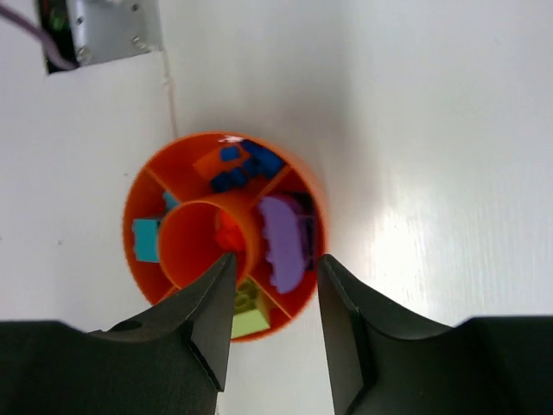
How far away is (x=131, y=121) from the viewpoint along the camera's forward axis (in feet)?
1.073

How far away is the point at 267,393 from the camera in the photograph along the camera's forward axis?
344 millimetres

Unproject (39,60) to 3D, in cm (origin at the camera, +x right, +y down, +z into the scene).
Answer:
(-24.5, -15.3, 33.9)

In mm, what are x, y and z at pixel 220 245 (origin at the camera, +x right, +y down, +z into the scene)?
(-49, 26, 266)

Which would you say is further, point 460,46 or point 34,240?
point 34,240

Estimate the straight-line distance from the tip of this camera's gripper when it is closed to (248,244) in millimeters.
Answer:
55

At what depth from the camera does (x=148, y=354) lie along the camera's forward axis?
5.0cm

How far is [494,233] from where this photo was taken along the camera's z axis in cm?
28.1

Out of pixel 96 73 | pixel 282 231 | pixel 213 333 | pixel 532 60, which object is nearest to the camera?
pixel 213 333

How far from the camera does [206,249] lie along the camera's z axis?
0.257m

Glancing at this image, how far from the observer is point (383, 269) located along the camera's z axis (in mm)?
304

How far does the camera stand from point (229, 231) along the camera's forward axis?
24.5 cm

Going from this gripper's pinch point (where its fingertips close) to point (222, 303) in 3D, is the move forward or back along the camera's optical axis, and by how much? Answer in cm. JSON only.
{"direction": "back", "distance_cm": 4.0}

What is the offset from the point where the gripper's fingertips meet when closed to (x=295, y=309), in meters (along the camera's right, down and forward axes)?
(0.011, 0.044, 0.079)

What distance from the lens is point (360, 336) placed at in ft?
0.239

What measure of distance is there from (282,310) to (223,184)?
115mm

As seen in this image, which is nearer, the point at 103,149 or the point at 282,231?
the point at 282,231

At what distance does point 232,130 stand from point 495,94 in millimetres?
220

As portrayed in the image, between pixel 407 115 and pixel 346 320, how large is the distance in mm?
240

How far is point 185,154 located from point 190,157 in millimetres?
13

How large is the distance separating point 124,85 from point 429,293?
34.2 cm

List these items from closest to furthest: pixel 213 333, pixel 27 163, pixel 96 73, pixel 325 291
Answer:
pixel 213 333 → pixel 325 291 → pixel 96 73 → pixel 27 163

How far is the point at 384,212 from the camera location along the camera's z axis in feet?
0.973

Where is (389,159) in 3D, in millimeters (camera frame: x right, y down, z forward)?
(91, -44, 289)

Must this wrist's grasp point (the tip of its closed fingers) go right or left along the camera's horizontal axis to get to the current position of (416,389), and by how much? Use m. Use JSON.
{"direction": "right", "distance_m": 0.023}

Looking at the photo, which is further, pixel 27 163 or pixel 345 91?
pixel 27 163

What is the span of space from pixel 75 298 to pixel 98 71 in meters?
0.242
